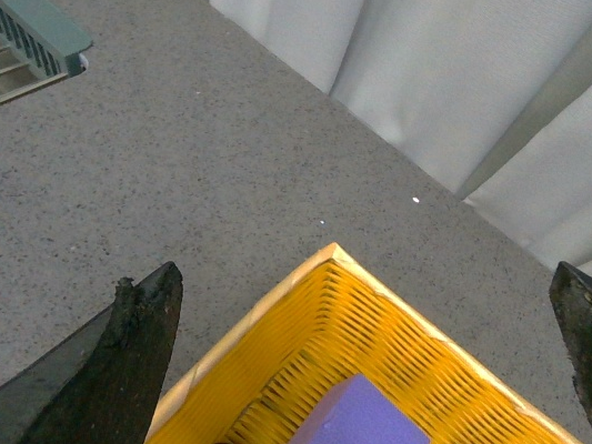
Before approaching the yellow woven basket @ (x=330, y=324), the arm must first move zero inches left and eight inches down.
The yellow woven basket lies ahead of the gripper tips, along the gripper axis, by seven inches.
The gripper's remaining advance to be level with the purple cube is three inches.
